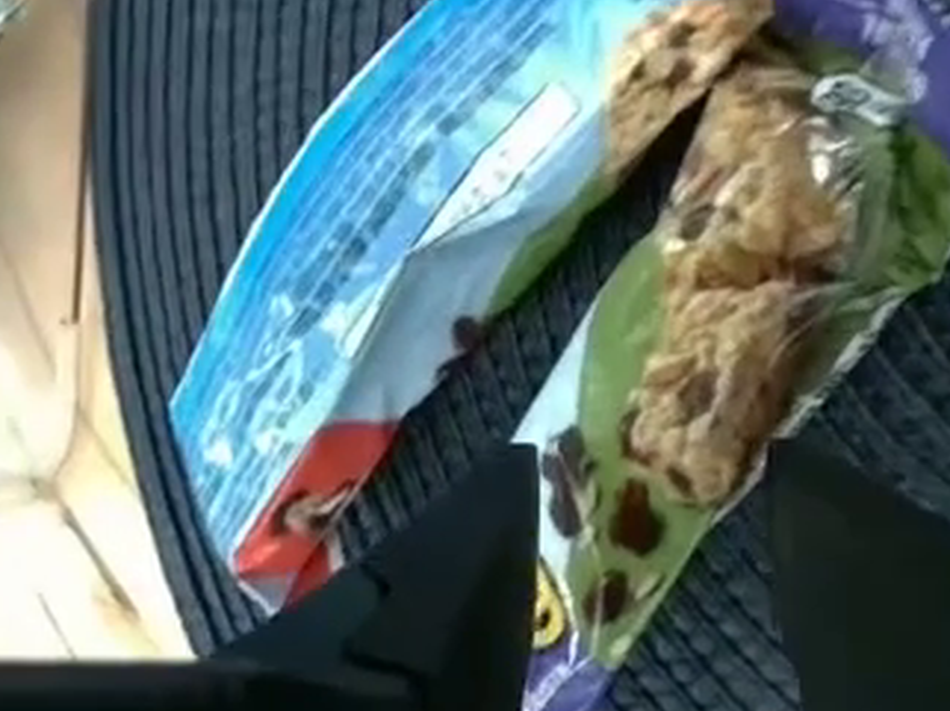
Q: Can you tell me whether the blue-and-white bar near (402, 225) is within 0.03 m of the gripper's fingertips in a straight line?
a) Yes
b) No
A: b)
Q: With respect to the blue-and-white bar near (402, 225), what is the relative position of the green-and-purple chocolate-chip bar near (756, 284) along the camera's left/right, up/down and forward/back axes?
a) left by 0.043 m / down by 0.008 m / back by 0.014 m
b) right by 0.043 m / down by 0.008 m / back by 0.014 m
A: b)
